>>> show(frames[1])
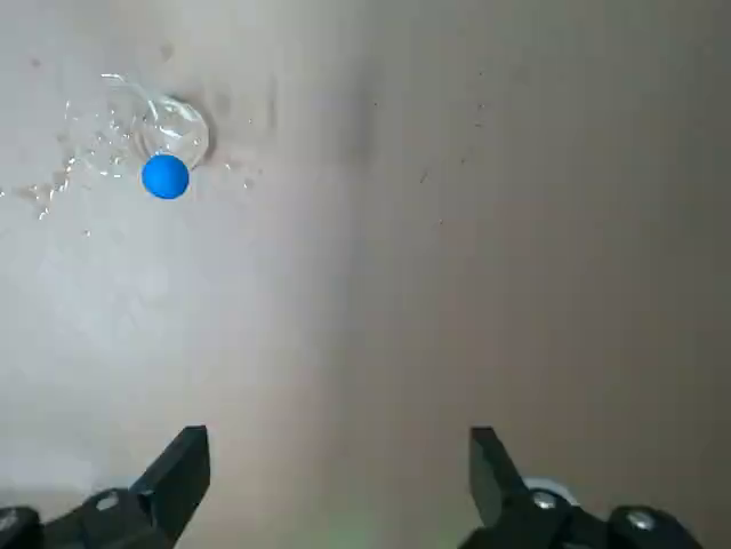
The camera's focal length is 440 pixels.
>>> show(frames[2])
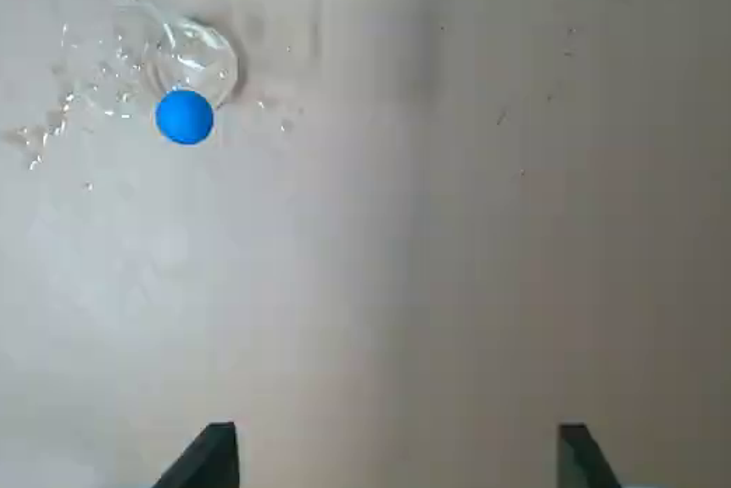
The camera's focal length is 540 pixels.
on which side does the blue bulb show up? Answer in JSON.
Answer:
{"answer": "left"}
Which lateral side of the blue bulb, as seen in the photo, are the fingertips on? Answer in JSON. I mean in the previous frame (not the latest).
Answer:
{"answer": "right"}
